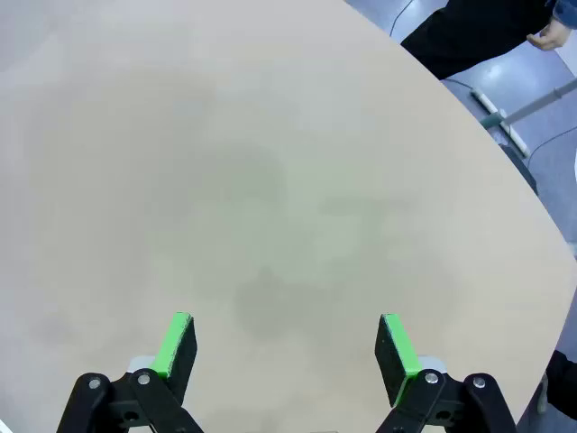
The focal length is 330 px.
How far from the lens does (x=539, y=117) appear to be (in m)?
1.679

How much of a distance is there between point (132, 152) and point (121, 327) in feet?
0.479

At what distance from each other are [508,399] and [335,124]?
38.6 cm

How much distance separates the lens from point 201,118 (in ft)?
0.884

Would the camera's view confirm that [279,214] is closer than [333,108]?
Yes

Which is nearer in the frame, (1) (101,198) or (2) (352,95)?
(1) (101,198)

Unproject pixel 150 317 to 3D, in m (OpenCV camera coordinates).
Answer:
(-0.111, 0.075, 0.236)

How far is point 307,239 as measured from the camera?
10.75 inches

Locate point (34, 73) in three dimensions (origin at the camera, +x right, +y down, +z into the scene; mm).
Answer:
(-266, -155, 239)

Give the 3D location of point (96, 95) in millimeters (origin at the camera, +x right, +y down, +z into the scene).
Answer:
(-180, -119, 252)

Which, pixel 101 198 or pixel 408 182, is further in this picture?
pixel 408 182

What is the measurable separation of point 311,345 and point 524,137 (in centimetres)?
203.6

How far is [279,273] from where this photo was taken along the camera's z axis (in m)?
0.264

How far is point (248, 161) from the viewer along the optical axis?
0.893ft

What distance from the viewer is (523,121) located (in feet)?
5.279

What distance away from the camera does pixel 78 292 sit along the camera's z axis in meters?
0.226

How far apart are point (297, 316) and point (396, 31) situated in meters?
1.723

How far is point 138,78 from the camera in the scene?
0.263m

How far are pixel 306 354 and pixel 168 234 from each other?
0.150 meters

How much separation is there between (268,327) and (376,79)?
0.267 m

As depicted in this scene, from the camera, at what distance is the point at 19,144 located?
0.228 meters
